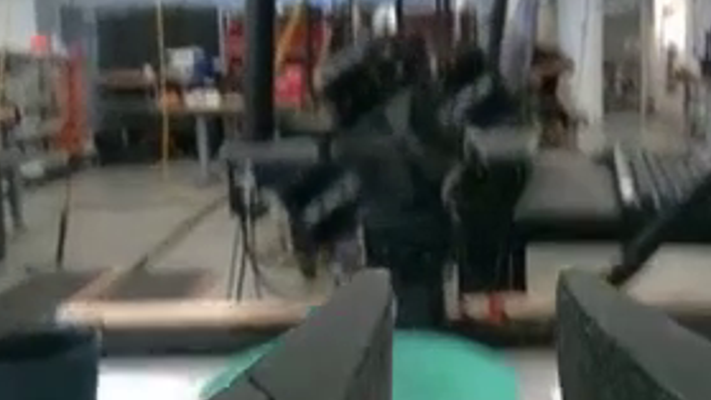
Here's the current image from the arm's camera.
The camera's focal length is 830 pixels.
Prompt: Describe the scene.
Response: This is a blurry view of an indoor workspace, with dark mechanical-looking equipment in the middle. Two dark gripper fingers reach in from the bottom, near a green rounded object. Shelves, tables and colorful clutter fill the background.

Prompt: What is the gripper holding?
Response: The gripper doesn't appear to be holding anything between its fingers.

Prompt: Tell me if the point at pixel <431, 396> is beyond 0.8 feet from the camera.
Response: yes

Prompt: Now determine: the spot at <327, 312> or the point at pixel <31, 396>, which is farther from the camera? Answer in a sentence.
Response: I'd go with the point at pixel <31, 396>.

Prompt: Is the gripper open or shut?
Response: Open

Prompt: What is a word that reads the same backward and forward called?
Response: It is called a palindrome.

